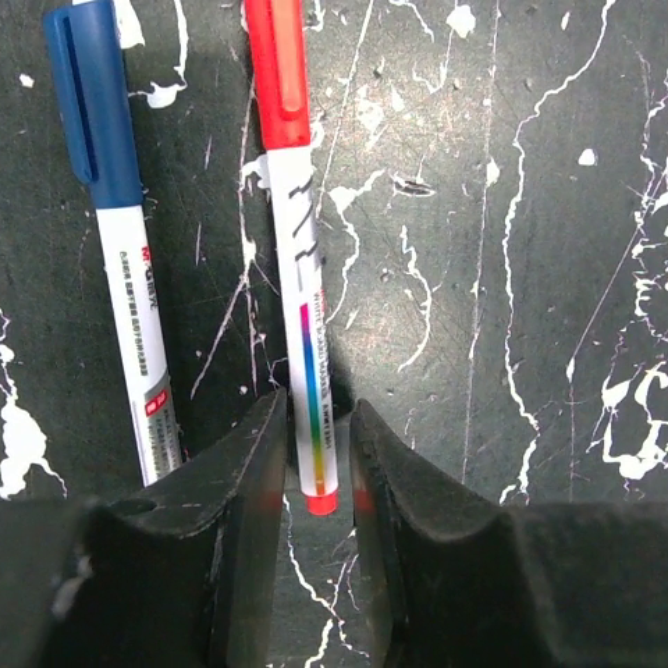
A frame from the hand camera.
Question: Which half of the frame is the better place to drop a tool that must not touch the pen at (80,31), left or right?
Answer: Right

Question: From this camera angle, which side of the pen at (80,31) should you search to find the red cap at (279,49): left or right?
Answer: Right

